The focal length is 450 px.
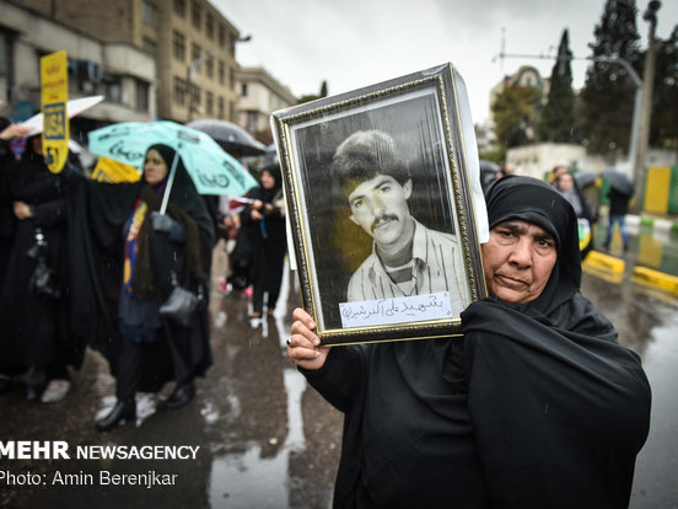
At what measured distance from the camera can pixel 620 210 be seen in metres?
10.3

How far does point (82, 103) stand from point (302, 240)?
267 centimetres

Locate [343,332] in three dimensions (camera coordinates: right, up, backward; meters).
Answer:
(0.01, -0.21, -1.18)

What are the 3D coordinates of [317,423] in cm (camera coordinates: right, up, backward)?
(-16, -124, -327)

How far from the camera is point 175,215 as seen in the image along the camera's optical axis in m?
3.28

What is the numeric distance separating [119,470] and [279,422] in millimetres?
1051

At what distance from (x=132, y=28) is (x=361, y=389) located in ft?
115

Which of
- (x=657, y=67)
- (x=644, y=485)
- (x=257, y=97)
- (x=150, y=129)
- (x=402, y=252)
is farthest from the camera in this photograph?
(x=257, y=97)

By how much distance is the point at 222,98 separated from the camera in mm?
48932

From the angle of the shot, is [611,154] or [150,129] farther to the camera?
[611,154]

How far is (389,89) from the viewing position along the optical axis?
1.06 metres

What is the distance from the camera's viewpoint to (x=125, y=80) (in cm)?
2832

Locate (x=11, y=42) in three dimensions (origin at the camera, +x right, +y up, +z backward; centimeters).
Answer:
(-1459, 945, -2025)

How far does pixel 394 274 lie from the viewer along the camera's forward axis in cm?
112

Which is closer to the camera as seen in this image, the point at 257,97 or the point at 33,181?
the point at 33,181

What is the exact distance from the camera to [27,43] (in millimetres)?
21078

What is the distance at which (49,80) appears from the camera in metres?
2.92

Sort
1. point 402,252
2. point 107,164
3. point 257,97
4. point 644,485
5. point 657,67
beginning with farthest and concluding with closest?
point 257,97 > point 657,67 > point 107,164 > point 644,485 > point 402,252

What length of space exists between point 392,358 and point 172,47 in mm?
41009

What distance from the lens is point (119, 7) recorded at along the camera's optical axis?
2942 cm

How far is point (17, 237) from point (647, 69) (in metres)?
18.2

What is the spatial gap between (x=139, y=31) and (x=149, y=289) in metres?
34.1

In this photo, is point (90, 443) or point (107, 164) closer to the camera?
point (90, 443)
